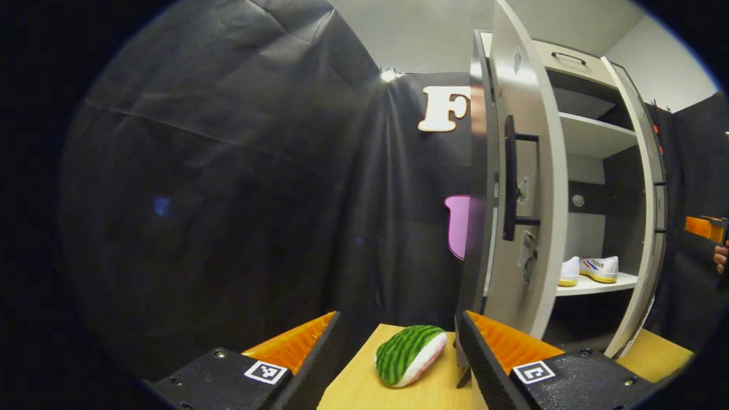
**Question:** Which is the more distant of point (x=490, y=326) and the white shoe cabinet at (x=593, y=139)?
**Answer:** The white shoe cabinet at (x=593, y=139) sits farther back.

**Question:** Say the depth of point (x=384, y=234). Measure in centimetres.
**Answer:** 97.9 centimetres or so.

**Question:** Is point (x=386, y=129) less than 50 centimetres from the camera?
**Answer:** nope

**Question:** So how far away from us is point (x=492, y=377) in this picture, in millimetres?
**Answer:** The camera is 61 millimetres from point (x=492, y=377).

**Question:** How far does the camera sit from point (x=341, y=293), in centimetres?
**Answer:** I'd say 84.8 centimetres.

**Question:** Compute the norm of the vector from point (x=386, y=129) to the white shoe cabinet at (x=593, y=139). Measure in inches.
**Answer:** The distance is about 32.0 inches.

